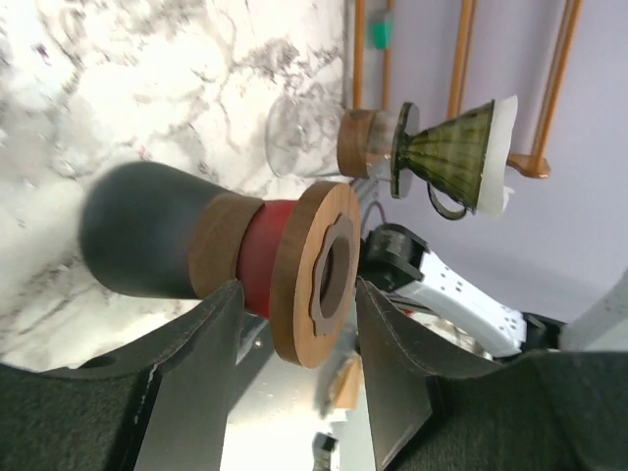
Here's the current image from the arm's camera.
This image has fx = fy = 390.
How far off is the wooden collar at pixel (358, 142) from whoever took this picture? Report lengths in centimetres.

37cm

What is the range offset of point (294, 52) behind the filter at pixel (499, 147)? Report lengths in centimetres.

11cm

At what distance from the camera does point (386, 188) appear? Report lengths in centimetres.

83cm

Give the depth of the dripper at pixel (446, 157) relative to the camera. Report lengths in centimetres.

34cm

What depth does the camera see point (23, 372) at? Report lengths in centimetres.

4cm

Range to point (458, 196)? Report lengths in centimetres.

35cm

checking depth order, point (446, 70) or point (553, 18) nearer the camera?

point (553, 18)

